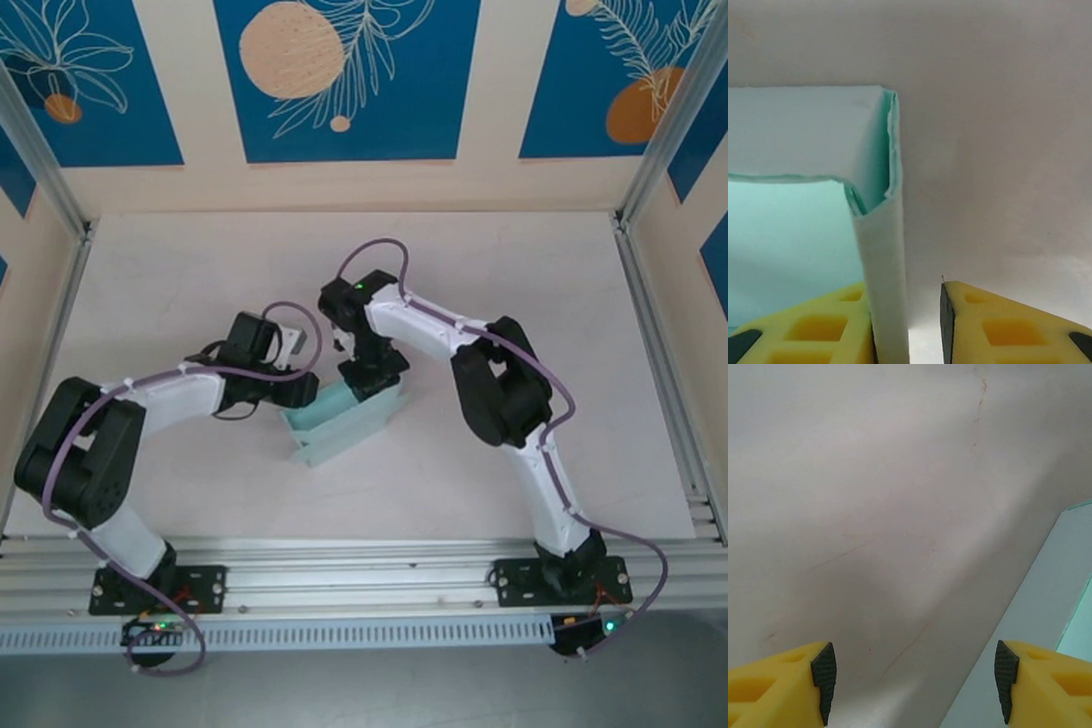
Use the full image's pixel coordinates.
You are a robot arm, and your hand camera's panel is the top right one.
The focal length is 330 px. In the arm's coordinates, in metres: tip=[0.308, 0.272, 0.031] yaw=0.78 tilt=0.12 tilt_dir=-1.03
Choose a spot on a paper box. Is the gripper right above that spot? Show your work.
Paper box: pixel (753, 137)
Spot straight below the gripper: (915, 254)
Gap right in the image: about -0.029 m
Gap up in the image: about 0.054 m
Image right, in the arm's axes = (cos(yaw), sin(yaw)) = (cos(0.78), sin(0.78)) = (0.711, 0.703)
Image up, in the arm's axes = (-sin(yaw), cos(yaw)) = (-0.703, 0.711)
Move = gap right * image right + gap up * image up = -0.029 * (0.711, 0.703) + 0.054 * (-0.703, 0.711) = (-0.059, 0.018) m
Target = tip + move = (0.308, 0.272) + (-0.059, 0.018) = (0.249, 0.290) m
Distance to move = sqrt((-0.059)^2 + 0.018^2) = 0.062 m
Lined up (within 0.02 m)? 0.062 >= 0.02, so no
